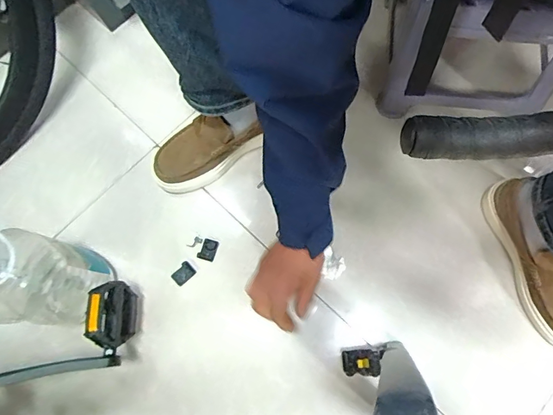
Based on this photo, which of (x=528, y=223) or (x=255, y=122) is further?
(x=255, y=122)

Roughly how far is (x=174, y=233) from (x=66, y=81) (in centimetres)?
38.9

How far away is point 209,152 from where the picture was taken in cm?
68.6

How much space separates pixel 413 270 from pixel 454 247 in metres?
0.081

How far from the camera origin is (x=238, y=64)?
0.422 metres

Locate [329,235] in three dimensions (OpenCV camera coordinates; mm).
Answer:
(75, 38, 558)

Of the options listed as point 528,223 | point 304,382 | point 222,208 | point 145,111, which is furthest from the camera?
point 145,111

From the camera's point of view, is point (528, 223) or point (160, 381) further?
point (160, 381)

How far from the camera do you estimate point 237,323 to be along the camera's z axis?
0.683 m

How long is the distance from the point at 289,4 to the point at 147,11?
200 millimetres

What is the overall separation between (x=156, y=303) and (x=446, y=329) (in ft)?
1.548

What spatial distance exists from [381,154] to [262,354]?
407 mm

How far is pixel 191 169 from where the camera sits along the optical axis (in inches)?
27.82

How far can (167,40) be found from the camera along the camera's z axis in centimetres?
49.2

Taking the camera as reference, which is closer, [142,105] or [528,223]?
[528,223]

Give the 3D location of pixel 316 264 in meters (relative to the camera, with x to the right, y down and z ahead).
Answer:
(0.057, 0.077, 0.551)

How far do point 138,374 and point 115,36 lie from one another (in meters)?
0.643

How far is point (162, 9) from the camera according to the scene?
451 millimetres

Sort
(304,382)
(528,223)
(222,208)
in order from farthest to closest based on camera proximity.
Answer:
(222,208)
(304,382)
(528,223)

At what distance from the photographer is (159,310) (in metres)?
0.690

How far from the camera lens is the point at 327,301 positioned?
67.0 cm

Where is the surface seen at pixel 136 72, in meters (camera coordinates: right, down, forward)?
(-0.273, -0.270, 0.843)

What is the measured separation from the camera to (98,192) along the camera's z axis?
775 mm
